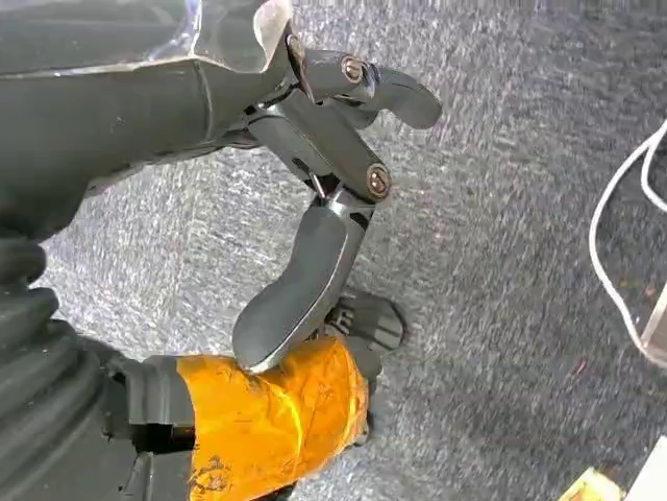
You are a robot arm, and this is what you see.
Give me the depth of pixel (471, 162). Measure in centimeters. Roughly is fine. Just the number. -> 63
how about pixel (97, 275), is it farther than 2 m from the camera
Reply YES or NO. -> NO.
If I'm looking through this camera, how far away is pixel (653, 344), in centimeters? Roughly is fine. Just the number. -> 53
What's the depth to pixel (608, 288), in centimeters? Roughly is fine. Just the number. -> 51
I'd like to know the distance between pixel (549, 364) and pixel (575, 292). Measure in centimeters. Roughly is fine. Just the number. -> 11
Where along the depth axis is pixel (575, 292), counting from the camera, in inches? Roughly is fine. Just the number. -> 23
